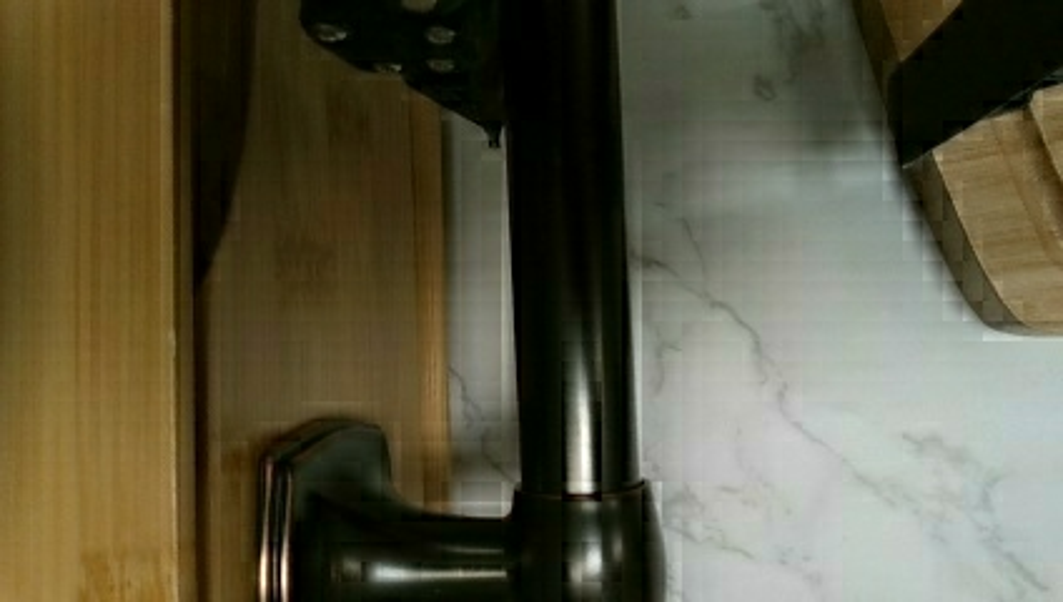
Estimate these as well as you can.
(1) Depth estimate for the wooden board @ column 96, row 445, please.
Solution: around 9.9 centimeters
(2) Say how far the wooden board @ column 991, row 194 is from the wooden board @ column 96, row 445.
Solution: around 19.7 centimeters
